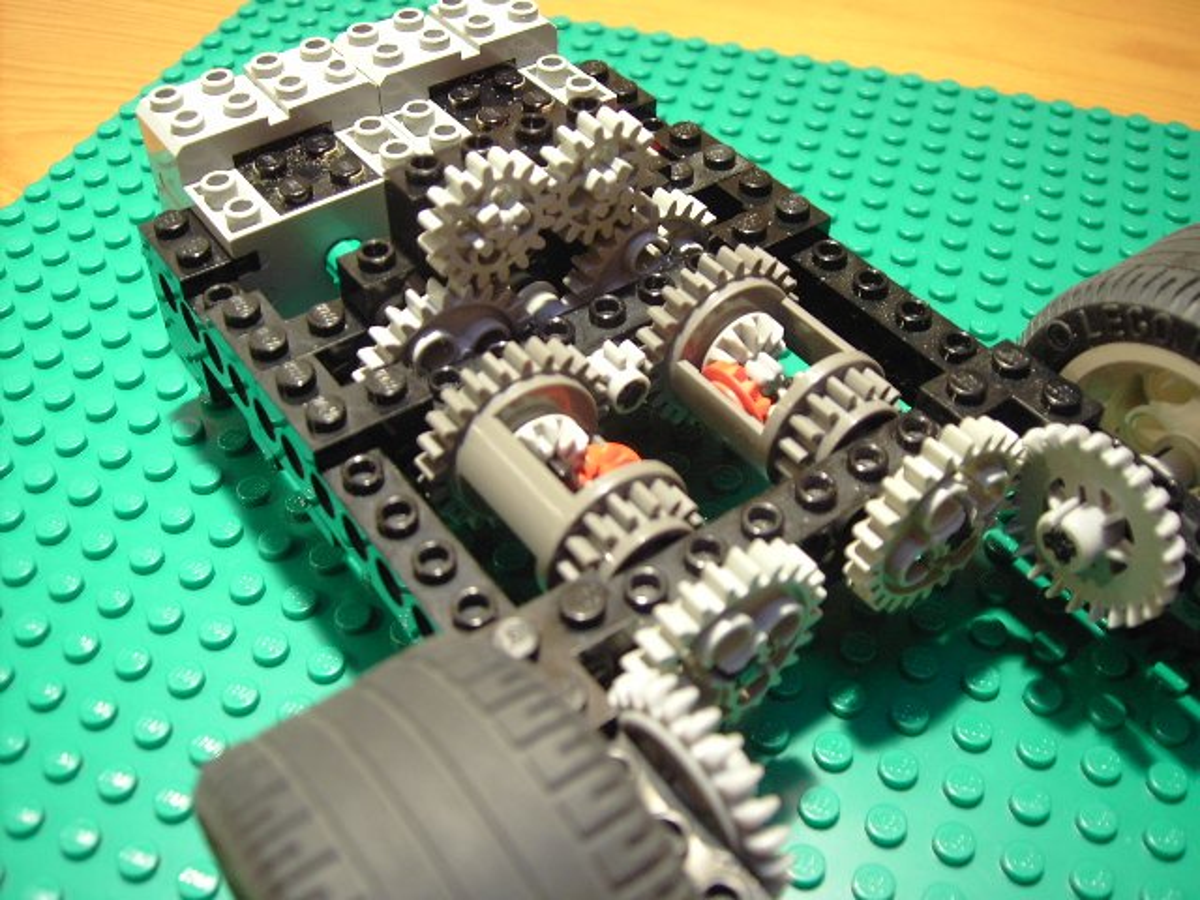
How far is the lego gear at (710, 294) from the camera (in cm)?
16.5
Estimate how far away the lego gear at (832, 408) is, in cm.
14.9
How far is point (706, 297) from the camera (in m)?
0.162
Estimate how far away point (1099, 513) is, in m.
0.140
